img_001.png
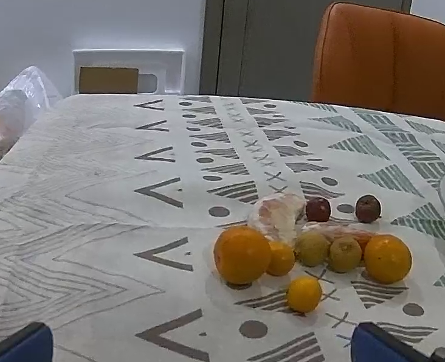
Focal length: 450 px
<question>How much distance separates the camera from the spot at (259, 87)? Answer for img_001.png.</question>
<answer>1926 millimetres.</answer>
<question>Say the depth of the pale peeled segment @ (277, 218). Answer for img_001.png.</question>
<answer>376 millimetres.</answer>
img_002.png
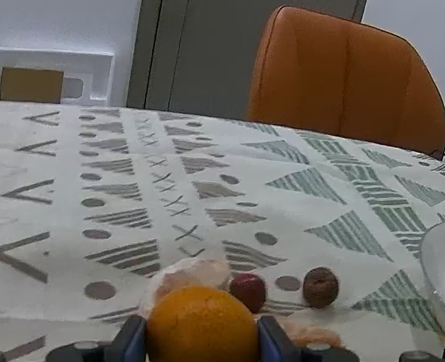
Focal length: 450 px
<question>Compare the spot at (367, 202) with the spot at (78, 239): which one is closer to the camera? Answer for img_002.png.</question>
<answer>The spot at (78, 239).</answer>
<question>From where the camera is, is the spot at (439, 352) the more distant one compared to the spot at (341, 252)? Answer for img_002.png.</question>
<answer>No.</answer>
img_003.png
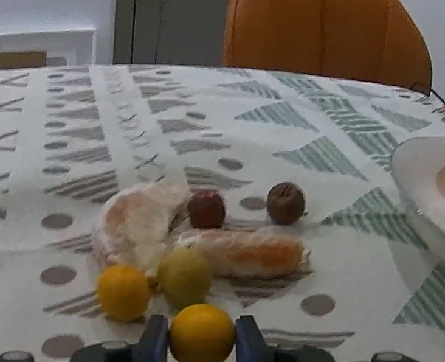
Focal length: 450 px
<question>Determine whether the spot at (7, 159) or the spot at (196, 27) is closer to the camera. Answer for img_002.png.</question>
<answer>The spot at (7, 159).</answer>
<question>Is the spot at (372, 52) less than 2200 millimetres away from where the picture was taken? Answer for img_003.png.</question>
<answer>Yes.</answer>
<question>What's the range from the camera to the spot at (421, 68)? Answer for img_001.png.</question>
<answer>976 millimetres.</answer>
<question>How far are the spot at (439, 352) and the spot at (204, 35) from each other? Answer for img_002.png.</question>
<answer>1600 millimetres.</answer>
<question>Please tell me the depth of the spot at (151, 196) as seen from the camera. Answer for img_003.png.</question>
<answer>263 millimetres.</answer>
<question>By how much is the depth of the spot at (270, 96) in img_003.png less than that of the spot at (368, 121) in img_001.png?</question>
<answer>178 millimetres.</answer>
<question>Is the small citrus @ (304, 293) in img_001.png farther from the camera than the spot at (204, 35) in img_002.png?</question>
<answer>No.</answer>
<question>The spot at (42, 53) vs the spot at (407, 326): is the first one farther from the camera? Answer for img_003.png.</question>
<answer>Yes.</answer>
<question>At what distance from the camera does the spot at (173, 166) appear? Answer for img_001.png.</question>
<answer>460 millimetres.</answer>
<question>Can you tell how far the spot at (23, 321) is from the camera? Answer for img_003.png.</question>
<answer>185 millimetres.</answer>
